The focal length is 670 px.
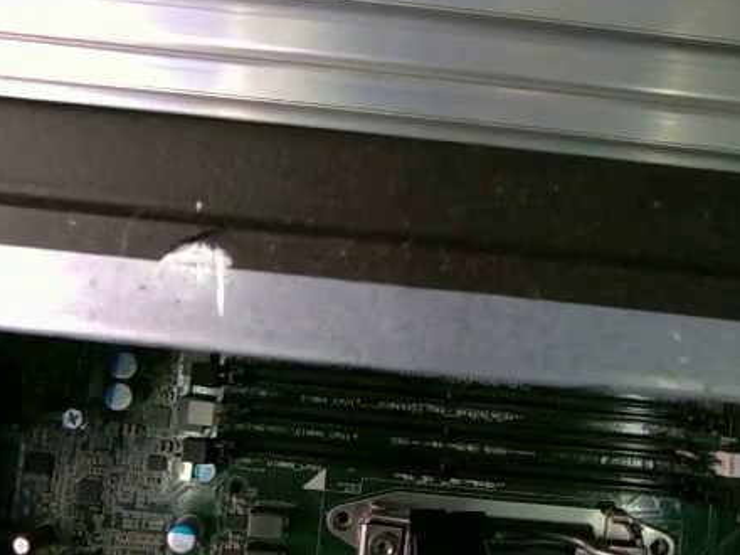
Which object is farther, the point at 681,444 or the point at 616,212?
the point at 681,444

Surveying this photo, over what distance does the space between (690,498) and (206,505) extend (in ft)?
0.47

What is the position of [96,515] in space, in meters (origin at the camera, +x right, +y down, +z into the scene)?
(-0.080, 0.070, 0.199)

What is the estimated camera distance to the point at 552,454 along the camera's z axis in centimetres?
19.6

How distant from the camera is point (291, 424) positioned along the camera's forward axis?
0.651 feet

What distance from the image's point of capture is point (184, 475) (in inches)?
7.81

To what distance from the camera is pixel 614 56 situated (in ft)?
0.75

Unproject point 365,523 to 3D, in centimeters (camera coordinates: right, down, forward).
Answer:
(-0.1, 7.1, 19.3)

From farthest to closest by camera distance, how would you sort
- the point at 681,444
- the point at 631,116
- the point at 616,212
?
the point at 631,116 → the point at 681,444 → the point at 616,212

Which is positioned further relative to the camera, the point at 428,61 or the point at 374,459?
the point at 428,61

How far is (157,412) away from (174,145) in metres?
0.16

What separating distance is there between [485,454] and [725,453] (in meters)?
0.07

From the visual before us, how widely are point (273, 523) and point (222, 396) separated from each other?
3.9 centimetres

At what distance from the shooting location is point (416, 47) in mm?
230

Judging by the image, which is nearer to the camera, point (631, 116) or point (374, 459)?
point (374, 459)

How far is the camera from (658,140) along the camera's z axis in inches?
8.90

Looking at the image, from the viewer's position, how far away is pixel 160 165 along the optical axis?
0.05 meters

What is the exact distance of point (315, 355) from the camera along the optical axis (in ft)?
0.18

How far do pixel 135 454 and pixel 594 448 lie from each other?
136 millimetres

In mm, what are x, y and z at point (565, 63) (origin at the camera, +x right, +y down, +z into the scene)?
(69, -76, 229)

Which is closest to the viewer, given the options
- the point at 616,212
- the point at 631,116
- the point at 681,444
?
the point at 616,212

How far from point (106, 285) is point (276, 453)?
0.15 metres

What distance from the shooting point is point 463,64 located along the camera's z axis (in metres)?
0.23
